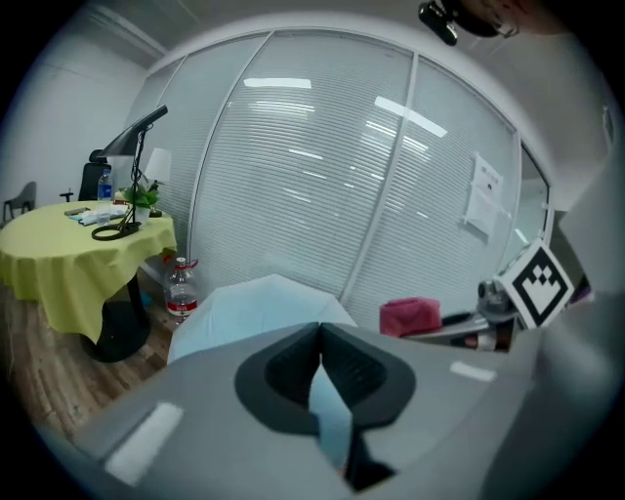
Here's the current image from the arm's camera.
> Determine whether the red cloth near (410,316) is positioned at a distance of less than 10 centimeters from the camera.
No.
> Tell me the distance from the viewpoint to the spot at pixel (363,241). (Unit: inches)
32.4 inches.
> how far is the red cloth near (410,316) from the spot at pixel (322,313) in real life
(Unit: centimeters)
52.8 centimeters.
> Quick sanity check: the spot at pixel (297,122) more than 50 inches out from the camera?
No.
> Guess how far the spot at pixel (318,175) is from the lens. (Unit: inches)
30.2 inches.
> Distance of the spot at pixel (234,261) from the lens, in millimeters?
941 millimeters.
